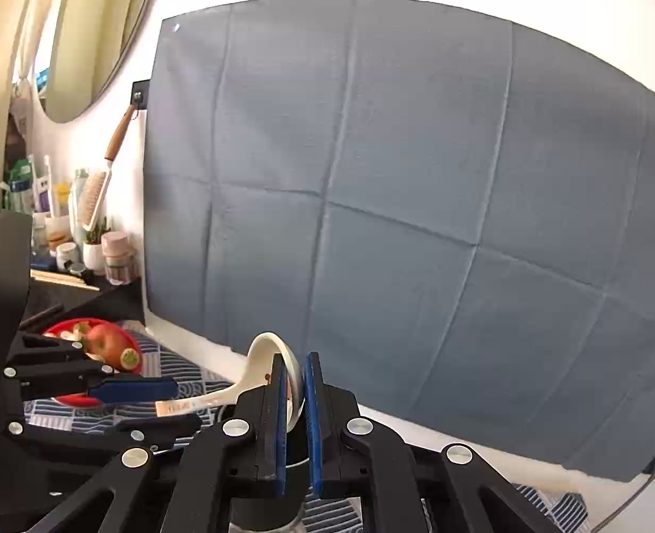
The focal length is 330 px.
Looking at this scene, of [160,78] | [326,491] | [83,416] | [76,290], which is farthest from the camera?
[76,290]

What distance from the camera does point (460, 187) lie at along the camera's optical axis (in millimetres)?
368

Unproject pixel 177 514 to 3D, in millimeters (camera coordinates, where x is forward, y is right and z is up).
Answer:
(43, -27, -46)

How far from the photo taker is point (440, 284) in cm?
40.7

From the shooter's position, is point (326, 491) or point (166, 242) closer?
point (326, 491)

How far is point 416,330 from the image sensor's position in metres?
0.435

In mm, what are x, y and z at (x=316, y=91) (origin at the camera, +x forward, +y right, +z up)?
(393, -9, 235)

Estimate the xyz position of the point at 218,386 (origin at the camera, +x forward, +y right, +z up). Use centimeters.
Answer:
(48.6, -17.5, -19.6)

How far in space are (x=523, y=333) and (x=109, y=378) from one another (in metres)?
0.456

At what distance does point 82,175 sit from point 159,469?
0.757 meters

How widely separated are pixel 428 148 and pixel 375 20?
187 millimetres

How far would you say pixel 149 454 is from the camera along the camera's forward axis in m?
0.058

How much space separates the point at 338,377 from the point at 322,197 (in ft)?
0.927

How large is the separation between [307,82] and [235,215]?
0.230m

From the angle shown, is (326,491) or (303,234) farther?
(303,234)

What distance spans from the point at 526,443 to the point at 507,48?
58.0 centimetres

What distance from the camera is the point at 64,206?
617 millimetres

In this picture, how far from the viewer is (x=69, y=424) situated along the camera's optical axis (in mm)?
316

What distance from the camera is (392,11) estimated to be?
324mm

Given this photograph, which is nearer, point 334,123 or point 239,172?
point 334,123

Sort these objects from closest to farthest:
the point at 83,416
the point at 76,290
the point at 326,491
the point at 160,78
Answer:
the point at 326,491 < the point at 83,416 < the point at 160,78 < the point at 76,290

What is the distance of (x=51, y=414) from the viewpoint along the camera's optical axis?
313 mm

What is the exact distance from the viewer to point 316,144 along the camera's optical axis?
1.360ft
